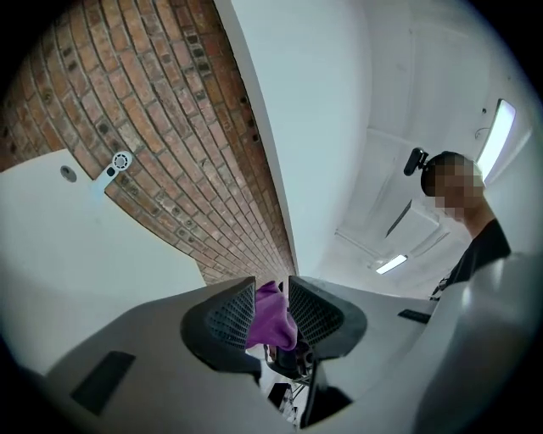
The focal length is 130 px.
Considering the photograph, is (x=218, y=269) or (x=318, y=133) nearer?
(x=318, y=133)

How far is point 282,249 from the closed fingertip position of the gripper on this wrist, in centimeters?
150.3

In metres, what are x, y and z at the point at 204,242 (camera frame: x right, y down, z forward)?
(-0.385, 0.153, 0.706)

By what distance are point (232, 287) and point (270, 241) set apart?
1.175 metres

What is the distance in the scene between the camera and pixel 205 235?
0.691m

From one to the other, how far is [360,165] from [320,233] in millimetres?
1287

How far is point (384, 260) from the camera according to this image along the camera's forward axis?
7.660 ft

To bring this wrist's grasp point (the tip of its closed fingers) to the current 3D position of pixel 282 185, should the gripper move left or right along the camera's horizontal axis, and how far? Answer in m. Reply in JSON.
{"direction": "right", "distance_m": 0.066}

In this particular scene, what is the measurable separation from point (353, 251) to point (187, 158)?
3.756 meters

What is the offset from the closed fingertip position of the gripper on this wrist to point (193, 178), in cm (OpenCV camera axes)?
(-34.2, -22.0, 39.4)

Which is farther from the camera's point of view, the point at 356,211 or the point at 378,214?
the point at 356,211

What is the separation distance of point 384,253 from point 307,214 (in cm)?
277.7

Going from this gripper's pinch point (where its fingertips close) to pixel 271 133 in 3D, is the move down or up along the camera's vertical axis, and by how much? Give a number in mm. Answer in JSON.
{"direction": "up", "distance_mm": 409}

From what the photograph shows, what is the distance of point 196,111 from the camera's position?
369 mm

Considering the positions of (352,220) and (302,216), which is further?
(352,220)

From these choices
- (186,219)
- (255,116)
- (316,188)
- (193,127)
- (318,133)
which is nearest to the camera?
(193,127)

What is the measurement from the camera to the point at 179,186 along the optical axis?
47.5cm

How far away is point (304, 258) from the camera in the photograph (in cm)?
194.6

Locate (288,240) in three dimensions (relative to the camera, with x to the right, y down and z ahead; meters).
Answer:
(0.215, 0.289, 1.511)

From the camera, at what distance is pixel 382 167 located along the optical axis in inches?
58.62

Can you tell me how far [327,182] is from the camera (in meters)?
1.127

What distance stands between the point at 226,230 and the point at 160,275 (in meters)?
0.466

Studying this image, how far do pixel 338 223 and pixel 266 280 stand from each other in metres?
1.928

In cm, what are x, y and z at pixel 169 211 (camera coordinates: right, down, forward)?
(-44.9, -2.1, 48.7)

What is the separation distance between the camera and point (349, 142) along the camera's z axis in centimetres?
106.3

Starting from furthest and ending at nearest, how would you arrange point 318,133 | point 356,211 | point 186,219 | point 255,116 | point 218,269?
point 356,211
point 218,269
point 318,133
point 186,219
point 255,116

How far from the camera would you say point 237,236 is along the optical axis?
0.883 m
